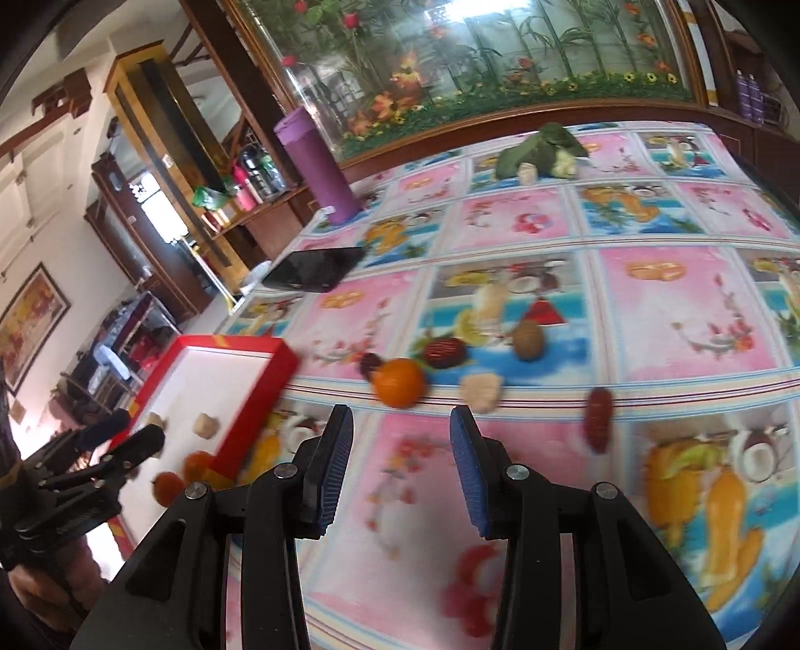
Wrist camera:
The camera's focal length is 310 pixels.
Question: What is the camera-relative position of the purple bottle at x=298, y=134, in meters, with the axes x right, y down, z forward?
Answer: -0.156, -0.315, 0.393

Question: What is the 3D position of the black phone relative to the camera, given as x, y, z in meters with axes x right, y down, z forward?
Answer: -0.094, -0.078, 0.363

